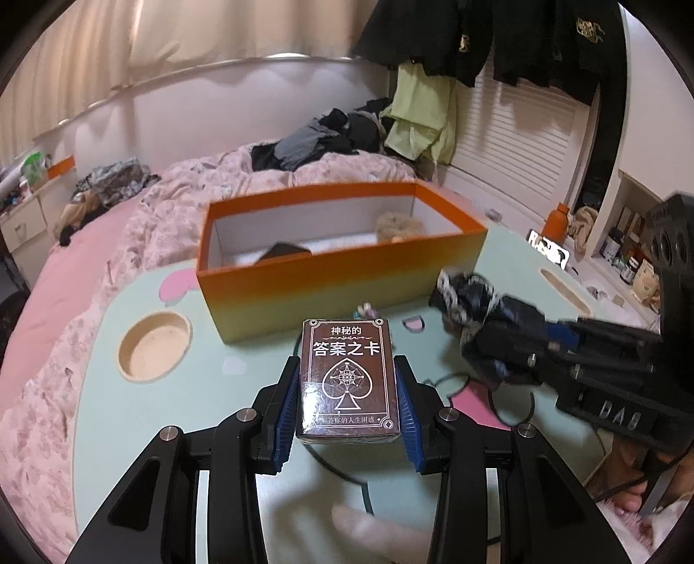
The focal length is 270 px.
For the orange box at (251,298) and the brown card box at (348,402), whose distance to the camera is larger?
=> I think the orange box.
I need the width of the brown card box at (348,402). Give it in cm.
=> Somewhere near 4 cm.
